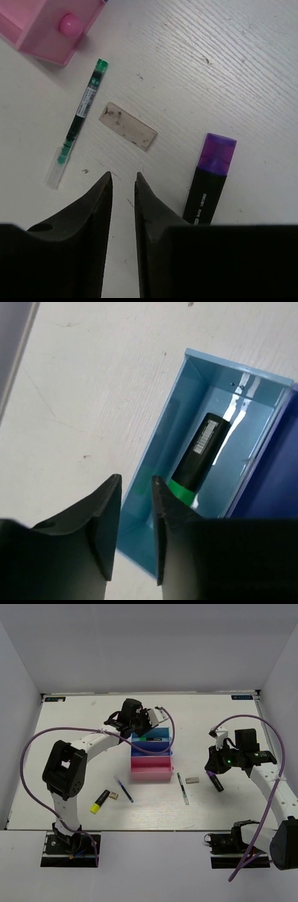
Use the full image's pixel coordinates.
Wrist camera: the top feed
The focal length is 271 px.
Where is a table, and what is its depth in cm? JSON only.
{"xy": [124, 178], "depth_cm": 27.1}
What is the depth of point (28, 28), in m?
0.195
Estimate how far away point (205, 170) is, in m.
0.237
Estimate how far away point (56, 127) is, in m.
0.282
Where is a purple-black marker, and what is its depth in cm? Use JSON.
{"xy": [210, 178], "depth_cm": 23.6}
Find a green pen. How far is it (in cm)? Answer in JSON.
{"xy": [79, 121], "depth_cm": 26.8}
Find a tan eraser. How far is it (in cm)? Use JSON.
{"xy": [128, 126], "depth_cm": 25.3}
